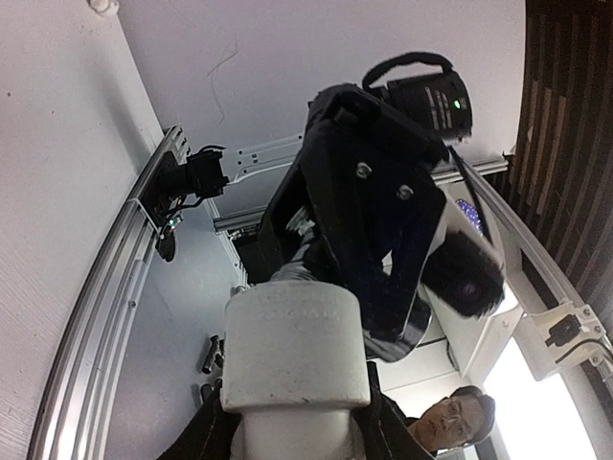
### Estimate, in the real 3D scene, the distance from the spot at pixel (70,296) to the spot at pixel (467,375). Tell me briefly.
About 503.7 centimeters apart.

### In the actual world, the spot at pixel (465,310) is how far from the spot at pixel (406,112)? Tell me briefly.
Close to 13.0 centimeters.

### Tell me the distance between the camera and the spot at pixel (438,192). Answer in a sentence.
I'd say 13.3 centimeters.

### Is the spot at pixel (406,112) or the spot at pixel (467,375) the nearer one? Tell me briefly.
Looks like the spot at pixel (406,112).

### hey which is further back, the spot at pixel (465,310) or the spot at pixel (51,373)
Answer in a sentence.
The spot at pixel (51,373) is the more distant one.

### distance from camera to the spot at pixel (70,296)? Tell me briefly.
32.1 centimeters from the camera.

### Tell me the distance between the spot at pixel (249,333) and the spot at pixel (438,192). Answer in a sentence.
It's about 10.1 centimeters.

